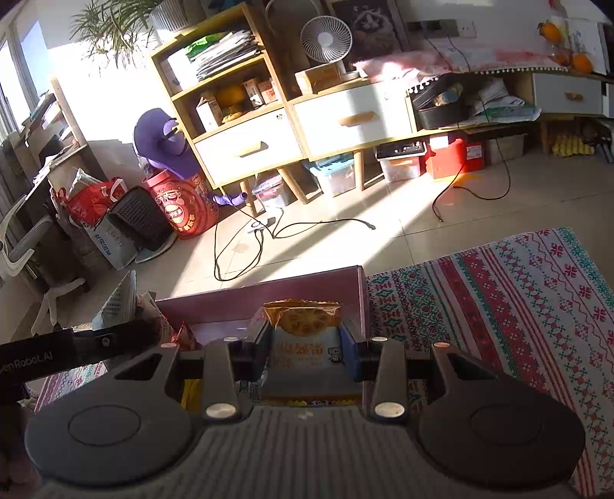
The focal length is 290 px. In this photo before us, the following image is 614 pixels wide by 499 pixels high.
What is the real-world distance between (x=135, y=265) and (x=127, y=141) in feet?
2.096

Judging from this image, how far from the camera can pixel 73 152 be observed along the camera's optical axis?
3.532 feet

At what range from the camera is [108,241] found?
3.884 feet

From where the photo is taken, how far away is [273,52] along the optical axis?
734 millimetres

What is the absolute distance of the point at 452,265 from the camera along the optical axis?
9.68 inches

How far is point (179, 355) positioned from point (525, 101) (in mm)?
1197

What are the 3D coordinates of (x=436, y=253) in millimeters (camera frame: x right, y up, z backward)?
(341, 18, -682)

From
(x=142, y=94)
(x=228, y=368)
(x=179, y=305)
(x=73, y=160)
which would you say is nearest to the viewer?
(x=228, y=368)

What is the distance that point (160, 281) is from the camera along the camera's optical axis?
3.450 ft

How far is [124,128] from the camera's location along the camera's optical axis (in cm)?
111.2

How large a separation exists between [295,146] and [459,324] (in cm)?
85.3

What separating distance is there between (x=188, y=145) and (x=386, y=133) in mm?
736

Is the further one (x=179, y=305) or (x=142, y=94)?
(x=142, y=94)

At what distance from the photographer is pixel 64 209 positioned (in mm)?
1086

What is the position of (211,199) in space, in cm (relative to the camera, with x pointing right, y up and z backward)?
(-41.4, 27.2, -120.9)

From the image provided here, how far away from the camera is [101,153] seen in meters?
1.201

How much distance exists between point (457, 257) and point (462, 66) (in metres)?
0.821

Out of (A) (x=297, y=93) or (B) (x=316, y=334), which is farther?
(A) (x=297, y=93)

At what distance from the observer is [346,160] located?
97.3 cm

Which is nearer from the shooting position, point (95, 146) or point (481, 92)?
point (481, 92)

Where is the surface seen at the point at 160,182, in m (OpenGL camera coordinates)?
(-0.594, 0.323, -1.044)

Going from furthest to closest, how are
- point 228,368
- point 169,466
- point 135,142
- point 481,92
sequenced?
point 135,142 → point 481,92 → point 228,368 → point 169,466

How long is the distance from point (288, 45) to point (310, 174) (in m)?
0.518
